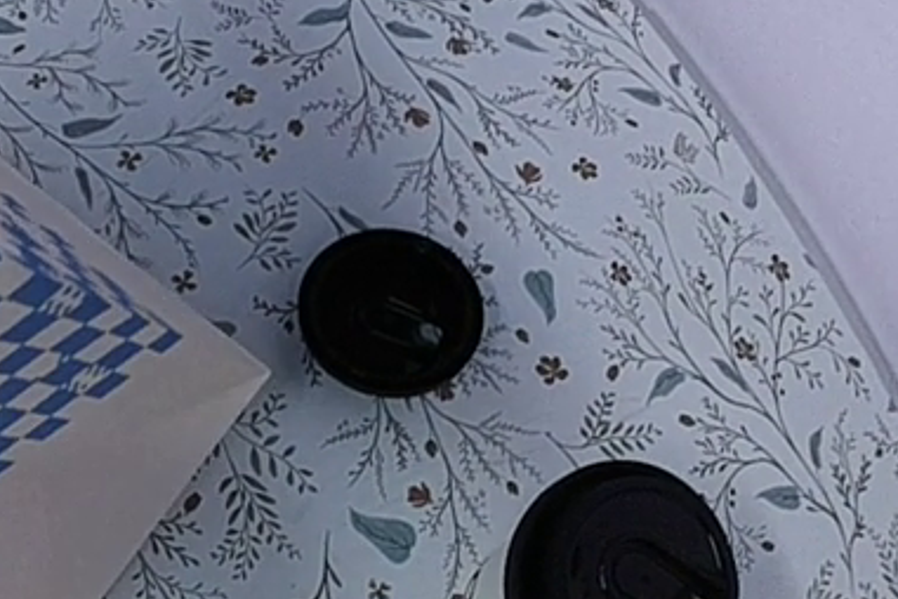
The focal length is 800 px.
Query: What gripper opening do I need for the black lid at (392, 307)?
[A] 13 cm [B] 9 cm [C] 18 cm [D] 6 cm
Result: [B] 9 cm
Query: Range to the black lid at (392, 307)?
[A] 26 cm [B] 11 cm [C] 17 cm [D] 40 cm
Result: [D] 40 cm
